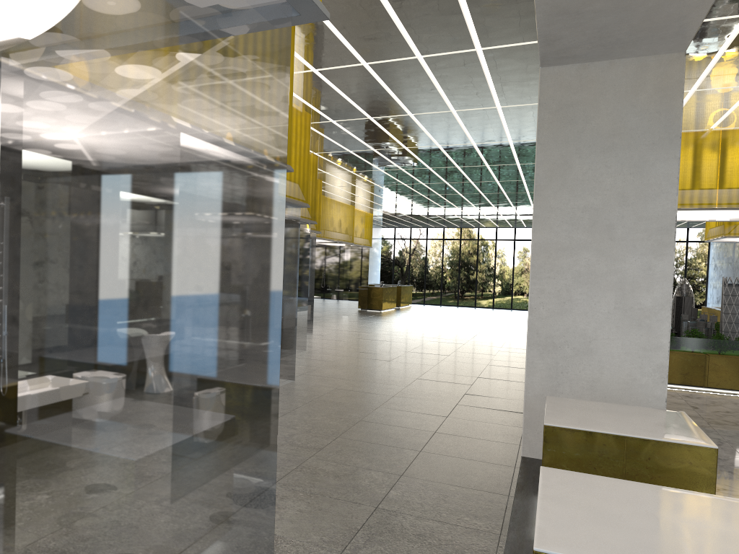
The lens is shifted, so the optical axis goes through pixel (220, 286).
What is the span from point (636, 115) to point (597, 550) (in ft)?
22.6

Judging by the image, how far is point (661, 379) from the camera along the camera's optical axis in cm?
781

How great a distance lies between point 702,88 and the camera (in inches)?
424

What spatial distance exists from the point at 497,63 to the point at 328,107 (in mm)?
3708

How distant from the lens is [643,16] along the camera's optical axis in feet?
21.8

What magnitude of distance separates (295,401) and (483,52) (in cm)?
669

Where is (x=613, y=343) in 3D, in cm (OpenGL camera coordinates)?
(514, -75, -806)

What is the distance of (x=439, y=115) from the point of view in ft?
43.4

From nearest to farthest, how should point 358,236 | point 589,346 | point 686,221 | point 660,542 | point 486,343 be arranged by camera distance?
point 660,542
point 589,346
point 686,221
point 486,343
point 358,236

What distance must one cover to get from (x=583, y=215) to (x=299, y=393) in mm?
6121

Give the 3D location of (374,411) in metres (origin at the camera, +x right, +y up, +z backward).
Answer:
(2.76, -2.23, -10.99)

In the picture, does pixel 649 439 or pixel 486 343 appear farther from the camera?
pixel 486 343

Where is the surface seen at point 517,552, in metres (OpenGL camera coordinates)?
(2.69, -2.42, -5.60)

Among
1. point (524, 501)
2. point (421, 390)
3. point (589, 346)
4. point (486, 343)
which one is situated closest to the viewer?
point (524, 501)

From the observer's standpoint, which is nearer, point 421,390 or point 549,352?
point 549,352

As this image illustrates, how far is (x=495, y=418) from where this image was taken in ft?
35.3

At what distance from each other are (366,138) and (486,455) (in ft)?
31.1

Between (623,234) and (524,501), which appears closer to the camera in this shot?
(524,501)

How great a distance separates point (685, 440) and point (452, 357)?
1344cm

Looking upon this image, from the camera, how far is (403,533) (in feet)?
19.5

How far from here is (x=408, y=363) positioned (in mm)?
16781

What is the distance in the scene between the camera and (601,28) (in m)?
7.02

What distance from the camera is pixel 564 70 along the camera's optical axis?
8.27 m
